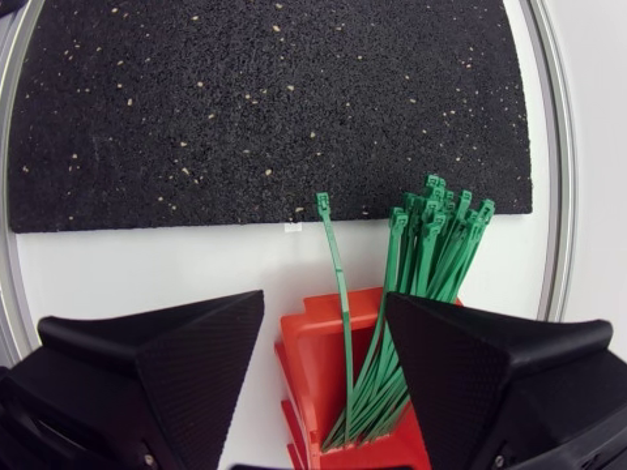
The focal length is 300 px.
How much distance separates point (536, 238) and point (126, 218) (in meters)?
0.493

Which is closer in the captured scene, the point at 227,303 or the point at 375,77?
the point at 227,303

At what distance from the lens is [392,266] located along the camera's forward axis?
0.621 ft

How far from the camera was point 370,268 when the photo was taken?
0.269 m

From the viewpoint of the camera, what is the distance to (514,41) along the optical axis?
0.280 meters

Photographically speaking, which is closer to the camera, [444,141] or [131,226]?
[131,226]

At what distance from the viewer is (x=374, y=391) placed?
22.6 cm

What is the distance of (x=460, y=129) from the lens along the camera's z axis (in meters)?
0.267

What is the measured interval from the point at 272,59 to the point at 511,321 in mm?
239

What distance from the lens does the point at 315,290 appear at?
0.259m

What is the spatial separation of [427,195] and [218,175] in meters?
0.151

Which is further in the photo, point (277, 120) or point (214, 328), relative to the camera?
point (277, 120)

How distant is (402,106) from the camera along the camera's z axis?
0.808 feet

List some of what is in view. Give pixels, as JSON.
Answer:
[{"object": "box", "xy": [308, 372]}]

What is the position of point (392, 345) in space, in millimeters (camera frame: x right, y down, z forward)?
(58, 83, 206)

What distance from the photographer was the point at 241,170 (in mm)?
218

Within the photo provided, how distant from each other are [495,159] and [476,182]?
0.045 meters

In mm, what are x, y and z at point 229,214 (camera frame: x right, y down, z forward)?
(-65, -15, 221)
